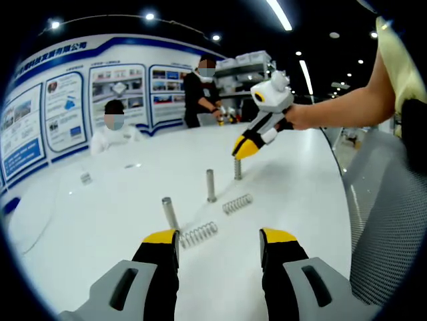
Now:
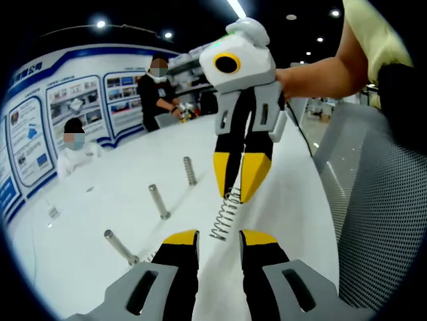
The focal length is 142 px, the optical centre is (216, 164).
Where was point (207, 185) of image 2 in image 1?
[249, 182]
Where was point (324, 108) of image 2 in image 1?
[359, 134]
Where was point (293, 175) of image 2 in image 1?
[323, 187]
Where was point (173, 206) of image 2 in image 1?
[219, 193]
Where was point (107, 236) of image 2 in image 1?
[165, 202]
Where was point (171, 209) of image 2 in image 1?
[218, 195]
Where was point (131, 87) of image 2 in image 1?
[176, 82]
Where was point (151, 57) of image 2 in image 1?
[199, 56]
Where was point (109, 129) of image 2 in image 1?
[148, 117]
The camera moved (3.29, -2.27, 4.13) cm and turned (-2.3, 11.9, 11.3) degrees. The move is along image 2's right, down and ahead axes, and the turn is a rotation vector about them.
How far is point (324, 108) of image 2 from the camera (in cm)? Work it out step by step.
Match in image 1: (359, 134)
Lens distortion: too large to triangulate
Depth by eye ≈ 355.4 cm
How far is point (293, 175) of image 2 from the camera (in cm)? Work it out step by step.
Match in image 1: (323, 187)
Lens distortion: too large to triangulate
Depth by eye ≈ 25.1 cm
